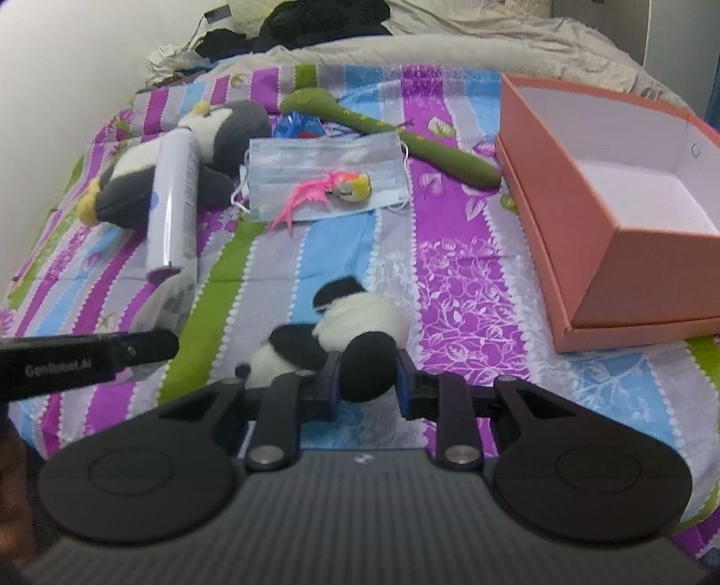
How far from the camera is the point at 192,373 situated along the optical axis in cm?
25.1

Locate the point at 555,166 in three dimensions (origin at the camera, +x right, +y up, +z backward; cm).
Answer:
(14.5, 8.4, -21.5)

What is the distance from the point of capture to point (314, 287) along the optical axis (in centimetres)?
30.1

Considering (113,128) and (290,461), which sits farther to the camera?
(113,128)

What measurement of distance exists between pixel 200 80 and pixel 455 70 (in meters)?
0.612

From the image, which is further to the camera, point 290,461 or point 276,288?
point 276,288

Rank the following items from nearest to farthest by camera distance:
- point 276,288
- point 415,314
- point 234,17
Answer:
1. point 415,314
2. point 276,288
3. point 234,17

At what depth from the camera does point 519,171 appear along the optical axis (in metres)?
0.316

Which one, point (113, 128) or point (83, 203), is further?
point (113, 128)

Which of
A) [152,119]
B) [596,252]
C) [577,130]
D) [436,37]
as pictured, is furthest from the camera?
[152,119]

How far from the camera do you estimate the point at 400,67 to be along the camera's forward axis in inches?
22.01

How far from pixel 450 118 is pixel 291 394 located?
519 millimetres

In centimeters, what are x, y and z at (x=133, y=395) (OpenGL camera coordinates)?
(-21.1, -10.8, -23.6)

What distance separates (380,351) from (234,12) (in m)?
2.156

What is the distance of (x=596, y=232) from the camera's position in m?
0.160

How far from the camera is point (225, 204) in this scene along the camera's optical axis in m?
0.415

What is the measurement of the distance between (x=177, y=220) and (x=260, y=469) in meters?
0.339

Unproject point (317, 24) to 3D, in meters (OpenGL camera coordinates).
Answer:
(-0.144, 0.772, -0.803)

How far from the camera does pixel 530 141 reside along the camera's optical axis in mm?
267

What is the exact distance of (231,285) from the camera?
318 millimetres

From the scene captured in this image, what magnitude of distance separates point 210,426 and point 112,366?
0.154 m

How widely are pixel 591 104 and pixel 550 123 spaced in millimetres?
73

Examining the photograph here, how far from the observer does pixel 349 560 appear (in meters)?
0.033
